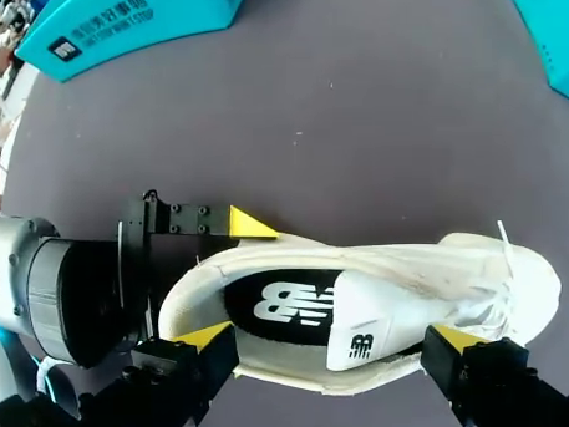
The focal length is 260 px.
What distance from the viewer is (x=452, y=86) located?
0.20 meters

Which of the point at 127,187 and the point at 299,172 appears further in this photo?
the point at 127,187

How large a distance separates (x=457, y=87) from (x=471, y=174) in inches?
3.70

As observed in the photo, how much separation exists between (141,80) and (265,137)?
0.633 feet

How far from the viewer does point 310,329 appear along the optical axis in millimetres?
162

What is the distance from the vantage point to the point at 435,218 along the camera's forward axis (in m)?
0.19

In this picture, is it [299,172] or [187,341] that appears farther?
[299,172]

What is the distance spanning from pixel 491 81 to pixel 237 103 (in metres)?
0.27

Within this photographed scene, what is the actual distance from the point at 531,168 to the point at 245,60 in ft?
1.03

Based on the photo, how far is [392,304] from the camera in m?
0.11

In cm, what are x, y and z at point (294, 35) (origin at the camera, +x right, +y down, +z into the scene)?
(0.2, -18.6, 22.9)

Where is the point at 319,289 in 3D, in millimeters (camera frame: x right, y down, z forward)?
(21, 48, 160)

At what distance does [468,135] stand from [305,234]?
0.585 feet

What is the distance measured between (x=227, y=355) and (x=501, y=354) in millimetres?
107

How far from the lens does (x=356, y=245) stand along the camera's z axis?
0.20 metres

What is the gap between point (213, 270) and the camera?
0.385ft

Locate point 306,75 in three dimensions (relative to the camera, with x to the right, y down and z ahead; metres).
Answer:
(0.016, -0.130, 0.221)

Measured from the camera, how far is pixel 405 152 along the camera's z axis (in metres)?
0.20

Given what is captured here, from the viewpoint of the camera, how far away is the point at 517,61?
0.613ft

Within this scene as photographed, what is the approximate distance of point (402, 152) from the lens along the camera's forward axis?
0.20 meters

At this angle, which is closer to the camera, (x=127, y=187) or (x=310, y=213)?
(x=310, y=213)
